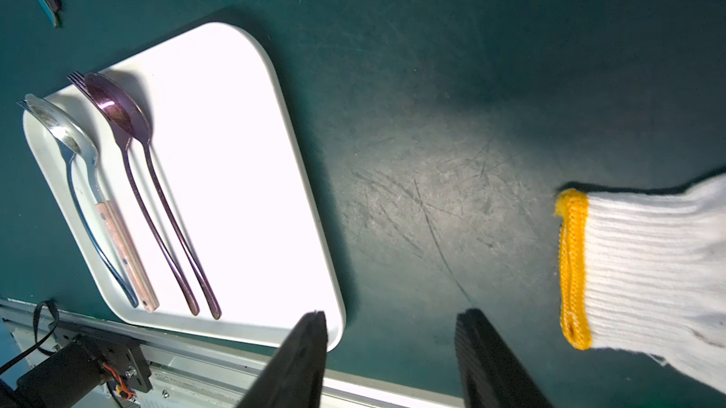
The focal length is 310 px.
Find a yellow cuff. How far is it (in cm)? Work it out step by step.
Location: (572, 205)
Edges: (571, 189), (575, 347)
Apparent size = √((575 - 571)² + (347 - 189)²) = 158 px
Actual size ≈ 7.8 cm
Depth = focal length × actual size / apparent size = 310 × 7.8 / 158 = 15.3 cm
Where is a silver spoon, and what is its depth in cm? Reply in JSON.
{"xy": [56, 120], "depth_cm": 25.9}
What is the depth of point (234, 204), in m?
0.231
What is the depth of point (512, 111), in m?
0.146
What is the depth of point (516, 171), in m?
0.154
